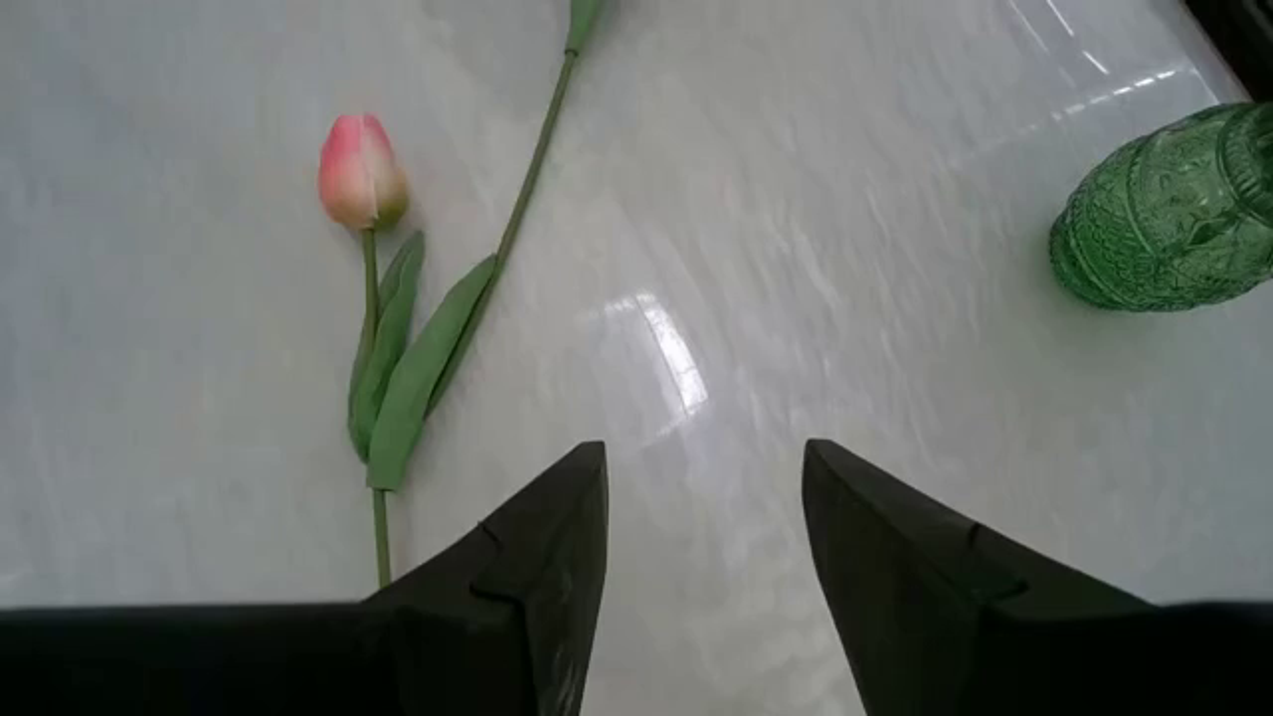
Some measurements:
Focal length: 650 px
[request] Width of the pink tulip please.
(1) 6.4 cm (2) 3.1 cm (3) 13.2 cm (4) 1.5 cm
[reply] (2)
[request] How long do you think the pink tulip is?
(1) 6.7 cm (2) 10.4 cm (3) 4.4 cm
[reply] (3)
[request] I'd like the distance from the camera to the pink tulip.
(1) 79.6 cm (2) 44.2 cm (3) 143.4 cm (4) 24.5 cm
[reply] (4)
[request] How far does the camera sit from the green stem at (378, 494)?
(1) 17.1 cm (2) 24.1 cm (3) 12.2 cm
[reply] (2)
